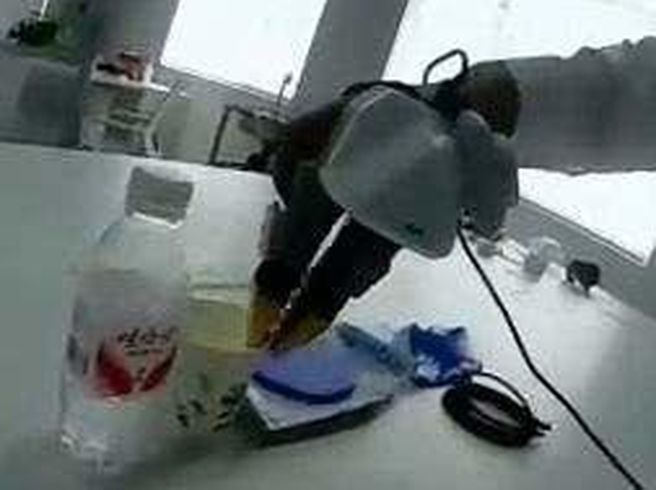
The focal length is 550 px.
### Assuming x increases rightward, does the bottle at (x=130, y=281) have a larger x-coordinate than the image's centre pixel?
No

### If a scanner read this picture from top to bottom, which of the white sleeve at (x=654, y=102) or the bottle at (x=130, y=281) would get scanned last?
The bottle

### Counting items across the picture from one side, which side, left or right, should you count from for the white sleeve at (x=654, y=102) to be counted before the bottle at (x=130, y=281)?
Right

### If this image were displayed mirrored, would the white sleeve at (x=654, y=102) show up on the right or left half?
Left

